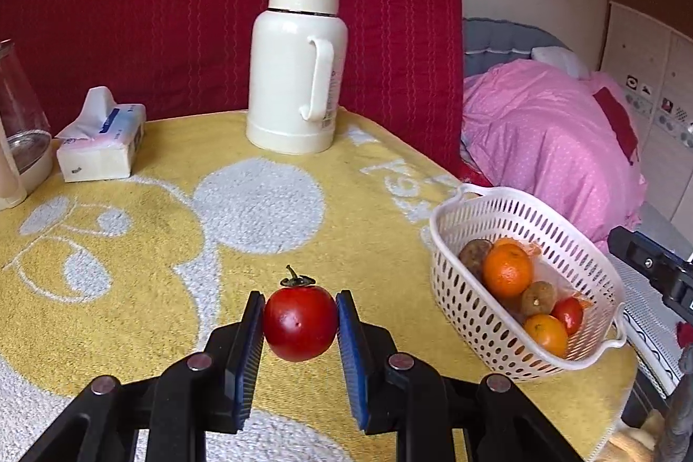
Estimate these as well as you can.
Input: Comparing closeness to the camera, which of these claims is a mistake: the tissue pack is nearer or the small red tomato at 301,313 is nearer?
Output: the tissue pack is nearer
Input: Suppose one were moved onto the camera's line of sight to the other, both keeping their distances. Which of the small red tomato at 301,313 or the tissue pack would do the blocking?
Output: the small red tomato
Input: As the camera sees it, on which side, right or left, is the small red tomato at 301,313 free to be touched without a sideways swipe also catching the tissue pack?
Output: right
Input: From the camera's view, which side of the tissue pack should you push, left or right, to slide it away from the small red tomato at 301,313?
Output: right
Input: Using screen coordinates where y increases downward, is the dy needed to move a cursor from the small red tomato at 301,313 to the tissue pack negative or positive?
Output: negative
